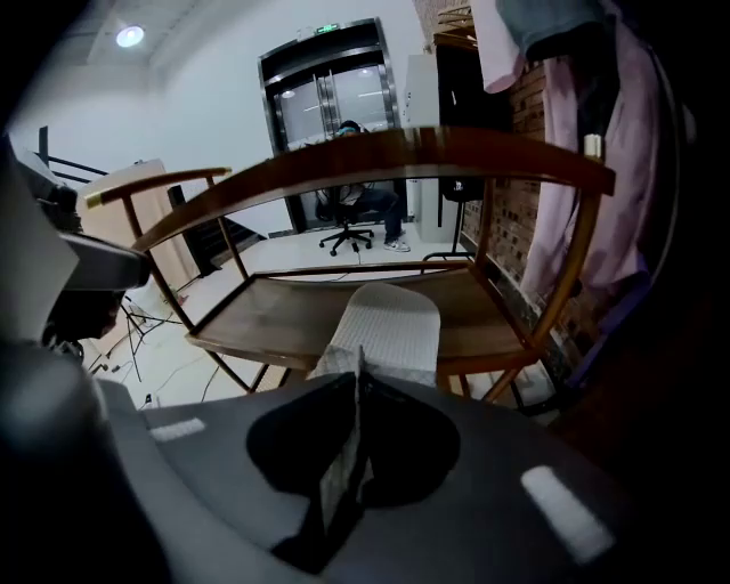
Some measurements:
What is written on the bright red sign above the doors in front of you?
The lit sign is green, not red.
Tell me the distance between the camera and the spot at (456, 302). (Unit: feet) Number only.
1.0
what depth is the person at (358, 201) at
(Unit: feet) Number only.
5.0
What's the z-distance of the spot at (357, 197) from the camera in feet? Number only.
4.9
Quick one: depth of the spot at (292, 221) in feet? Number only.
8.9
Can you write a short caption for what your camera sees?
A gripper faces a wooden-framed seat in a white-walled room with a set of doors at the back.
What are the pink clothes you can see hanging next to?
The brick wall
